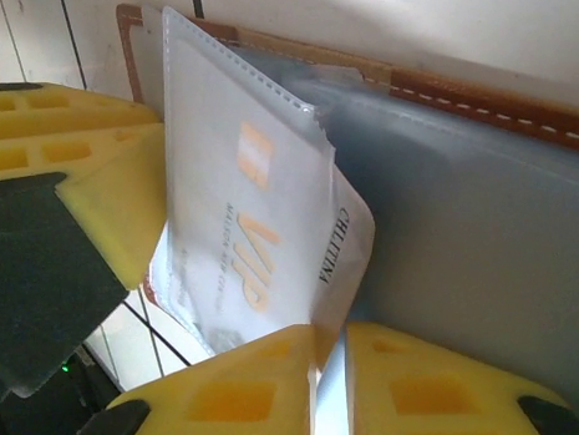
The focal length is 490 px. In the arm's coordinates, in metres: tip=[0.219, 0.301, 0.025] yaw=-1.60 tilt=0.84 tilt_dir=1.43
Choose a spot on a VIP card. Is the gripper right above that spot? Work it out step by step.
VIP card: at (249, 237)
Where the gripper would land: (330, 349)
Offset right in the picture ≈ -0.022 m
Offset up in the picture ≈ 0.015 m
Picture right, in the arm's axes = (cos(yaw), sin(yaw)) = (cos(-1.60), sin(-1.60)) = (-0.029, -1.000)
Picture up, in the arm's axes = (-sin(yaw), cos(yaw)) = (1.000, -0.029)
Move = offset right × picture right + offset up × picture up = -0.022 × (-0.029, -1.000) + 0.015 × (1.000, -0.029) = (0.016, 0.022) m
Goal = tip + move = (0.219, 0.301) + (0.016, 0.022) = (0.235, 0.323) m
Length of the move = √(0.016² + 0.022²) = 0.027 m
Lined up (within 0.02 m)? 0.027 ≥ 0.02, so no
